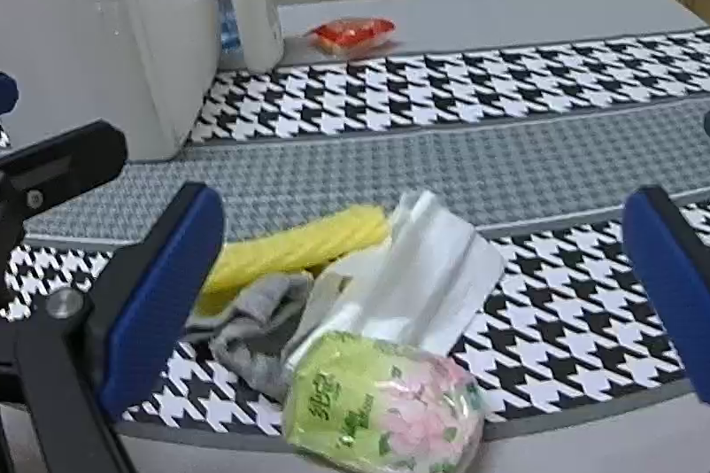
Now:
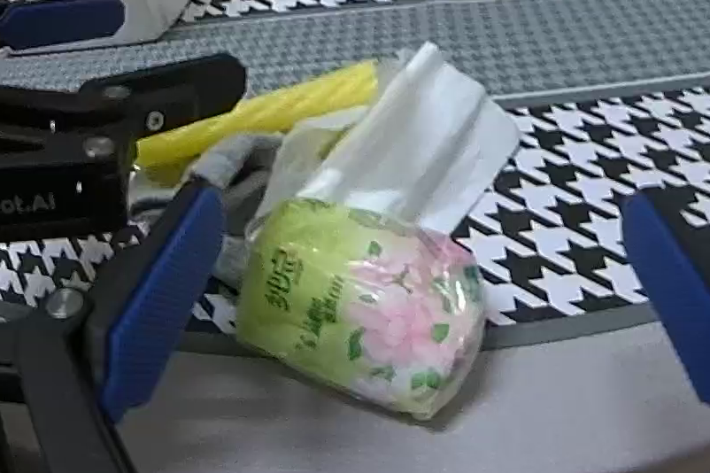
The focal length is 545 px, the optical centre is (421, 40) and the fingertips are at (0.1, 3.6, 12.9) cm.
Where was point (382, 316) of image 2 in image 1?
[405, 423]
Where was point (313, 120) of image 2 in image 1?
[336, 263]
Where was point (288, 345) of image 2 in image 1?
[328, 445]
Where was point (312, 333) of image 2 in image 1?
[349, 436]
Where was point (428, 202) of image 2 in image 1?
[430, 324]
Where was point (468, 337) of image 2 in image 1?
[471, 435]
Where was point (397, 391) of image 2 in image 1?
out of view
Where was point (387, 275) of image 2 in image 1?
[408, 392]
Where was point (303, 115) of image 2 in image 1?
[326, 259]
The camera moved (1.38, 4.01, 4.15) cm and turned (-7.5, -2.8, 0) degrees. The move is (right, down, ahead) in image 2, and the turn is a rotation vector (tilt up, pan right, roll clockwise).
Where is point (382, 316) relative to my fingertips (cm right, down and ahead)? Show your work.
Same point in image 1: (405, 423)
Lens distortion: large, but it mostly cancels out here
Corrected for the turn = (405, 423) rotated by (7.5, 2.8, 0) degrees = (432, 325)
Disparity in x = 432 - 382 = 50 px
Pixels from centre = 432 - 421 = 11 px
Depth = (focal length * move right - pixels from centre * move ahead) / disparity = (545 * 1.38 - 11 * 4.15) / 50 = (752.1 - 45.65) / 50 = 706.45 / 50 = 14.1 cm
Right of the camera: about -1.1 cm
Down from the camera: about 7.9 cm
Offset = (right, down, depth) - fingertips = (-1.1, 7.9, 14.1) - (0.1, 3.6, 12.9) = (-1.2, 4.3, 1.2) cm
Would the fingertips close on that exact spot? no
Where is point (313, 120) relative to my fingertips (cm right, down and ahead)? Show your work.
Same point in image 1: (336, 263)
Lens distortion: too large to triangulate
Estimated depth: about 21.1 cm
Right of the camera: about -4.3 cm
Down from the camera: about 3.2 cm
Offset = (right, down, depth) - fingertips = (-4.3, 3.2, 21.1) - (0.1, 3.6, 12.9) = (-4.4, -0.4, 8.2) cm
Would the fingertips close on that exact spot? no
